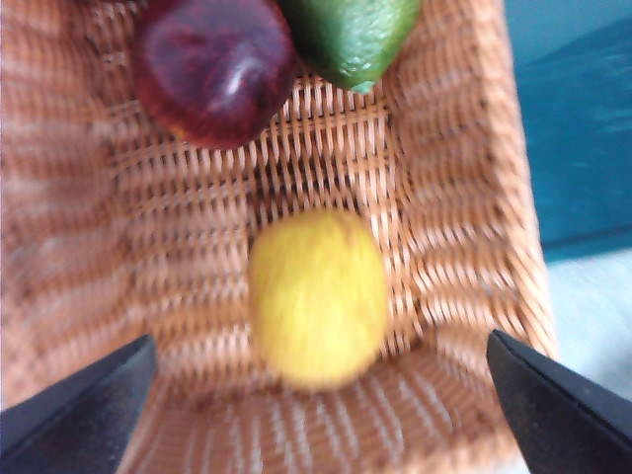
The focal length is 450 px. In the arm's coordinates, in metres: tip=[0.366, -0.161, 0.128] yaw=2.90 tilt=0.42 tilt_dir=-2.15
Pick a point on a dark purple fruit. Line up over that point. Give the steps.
Dark purple fruit: pixel (213, 59)
Going straight down, the gripper lands at: (309, 321)
Error right in the image ≈ -0.034 m
Error up in the image ≈ 0.091 m
Image right, in the arm's axes = (cos(yaw), sin(yaw)) = (cos(2.90), sin(2.90)) = (-0.971, 0.239)
Image up, in the arm's axes = (-sin(yaw), cos(yaw)) = (-0.239, -0.971)
Move = error right × image right + error up × image up = -0.034 × (-0.971, 0.239) + 0.091 × (-0.239, -0.971) = (0.011, -0.096) m
New position = tip + move = (0.366, -0.161) + (0.011, -0.096) = (0.377, -0.257) m
Length of the move = √(0.011² + (-0.096)²) = 0.097 m
Lined up to begin with (within 0.02 m)? 0.097 ≥ 0.02, so no
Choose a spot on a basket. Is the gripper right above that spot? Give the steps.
Basket: pixel (130, 222)
Going straight down, the gripper lands at: (309, 321)
Error right in the image ≈ -0.076 m
Error up in the image ≈ 0.040 m
Image right, in the arm's axes = (cos(yaw), sin(yaw)) = (cos(2.90), sin(2.90)) = (-0.971, 0.239)
Image up, in the arm's axes = (-sin(yaw), cos(yaw)) = (-0.239, -0.971)
Move = error right × image right + error up × image up = -0.076 × (-0.971, 0.239) + 0.040 × (-0.239, -0.971) = (0.064, -0.057) m
New position = tip + move = (0.366, -0.161) + (0.064, -0.057) = (0.430, -0.218) m
Length of the move = √(0.064² + (-0.057)²) = 0.086 m
Lined up (within 0.02 m)? 0.086 ≥ 0.02, so no
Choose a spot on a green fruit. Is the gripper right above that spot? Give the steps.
Green fruit: pixel (350, 39)
Going straight down, the gripper lands at: (309, 321)
Error right in the image ≈ 0.016 m
Error up in the image ≈ 0.106 m
Image right, in the arm's axes = (cos(yaw), sin(yaw)) = (cos(2.90), sin(2.90)) = (-0.971, 0.239)
Image up, in the arm's axes = (-sin(yaw), cos(yaw)) = (-0.239, -0.971)
Move = error right × image right + error up × image up = 0.016 × (-0.971, 0.239) + 0.106 × (-0.239, -0.971) = (-0.041, -0.099) m
New position = tip + move = (0.366, -0.161) + (-0.041, -0.099) = (0.325, -0.260) m
Length of the move = √((-0.041)² + (-0.099)²) = 0.107 m
Lined up (within 0.02 m)? 0.107 ≥ 0.02, so no
